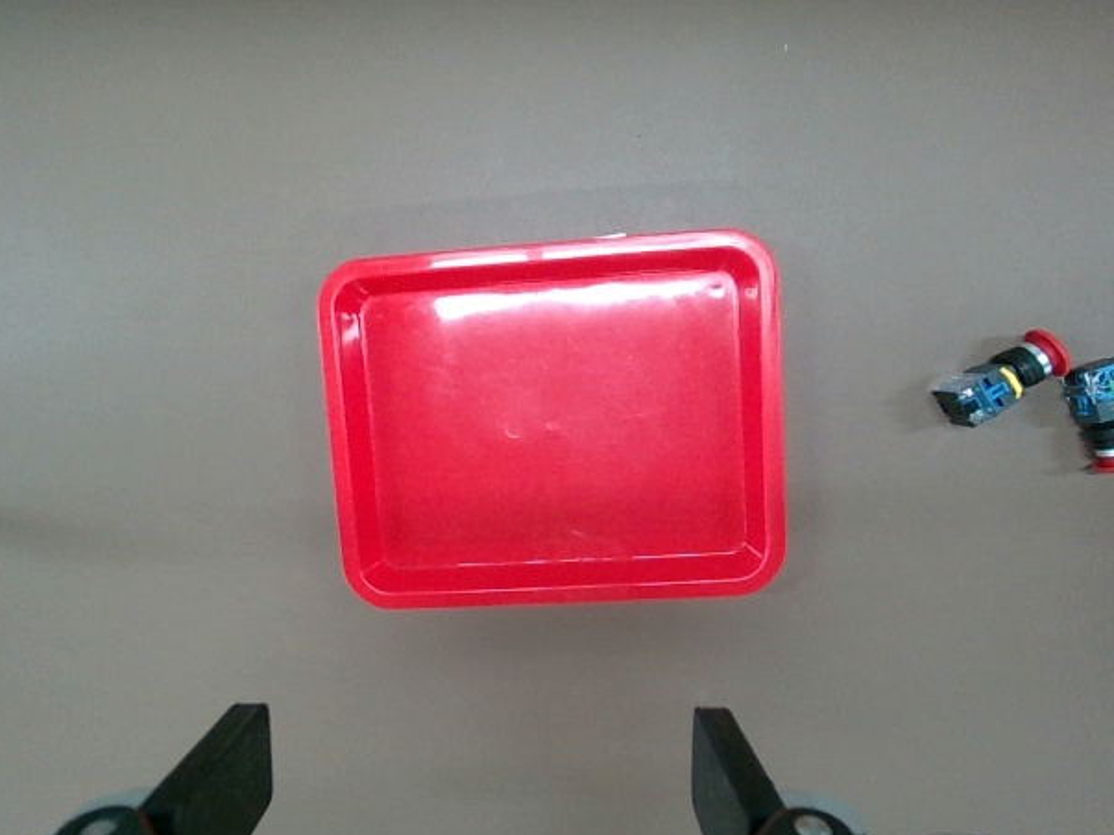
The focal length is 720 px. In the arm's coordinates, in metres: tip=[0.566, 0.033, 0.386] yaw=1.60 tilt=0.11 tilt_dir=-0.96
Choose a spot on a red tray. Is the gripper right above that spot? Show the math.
Red tray: pixel (553, 411)
Going straight down, the gripper lands at: (563, 456)
Offset right in the picture ≈ -0.007 m
Offset up in the picture ≈ 0.034 m
Picture right, in the arm's axes = (cos(yaw), sin(yaw)) = (cos(1.60), sin(1.60)) = (-0.029, 1.000)
Picture up, in the arm's axes = (-sin(yaw), cos(yaw)) = (-1.000, -0.029)
Move = offset right × picture right + offset up × picture up = -0.007 × (-0.029, 1.000) + 0.034 × (-1.000, -0.029) = (-0.034, -0.008) m
Goal = tip + move = (0.566, 0.033) + (-0.034, -0.008) = (0.532, 0.025) m
Length of the move = √((-0.034)² + (-0.008)²) = 0.035 m
Lined up (within 0.02 m)? 0.035 ≥ 0.02, so no
